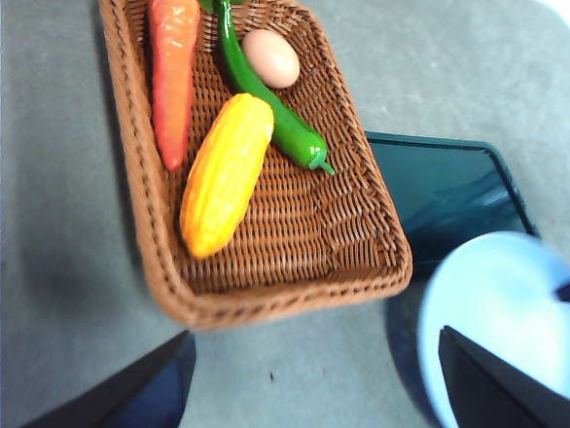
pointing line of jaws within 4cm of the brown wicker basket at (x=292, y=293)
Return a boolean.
false
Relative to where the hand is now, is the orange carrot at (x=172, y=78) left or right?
To reach the orange carrot at (x=172, y=78), the hand has to go left.
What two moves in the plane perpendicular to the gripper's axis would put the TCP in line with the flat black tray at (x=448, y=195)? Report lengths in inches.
The in-plane displacement from the gripper axis to the flat black tray at (x=448, y=195) amounts to 5.8in to the right and 2.5in down.
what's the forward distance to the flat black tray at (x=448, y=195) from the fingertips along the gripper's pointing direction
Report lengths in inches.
Along the gripper's pointing direction, the flat black tray at (x=448, y=195) lies ahead of the fingertips by 15.2in.
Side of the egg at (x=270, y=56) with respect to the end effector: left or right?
To grasp the egg at (x=270, y=56), the jaws have to slide left.
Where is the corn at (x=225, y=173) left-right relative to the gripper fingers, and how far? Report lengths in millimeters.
The arm's lateral step to align the jaws with the corn at (x=225, y=173) is 66mm to the left.
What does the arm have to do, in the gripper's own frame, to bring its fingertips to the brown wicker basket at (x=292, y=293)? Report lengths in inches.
Measured from the fingertips in gripper coordinates, the brown wicker basket at (x=292, y=293) lies 0.7in to the left, 2.4in down and 5.7in forward.
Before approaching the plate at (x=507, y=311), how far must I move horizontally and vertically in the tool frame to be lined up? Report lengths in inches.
The in-plane displacement from the gripper axis to the plate at (x=507, y=311) amounts to 7.4in to the right and 6.2in down.
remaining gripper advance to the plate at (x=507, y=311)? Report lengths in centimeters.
Only counting the approach direction, the plate at (x=507, y=311) is forward of the fingertip plane by 28.2cm.
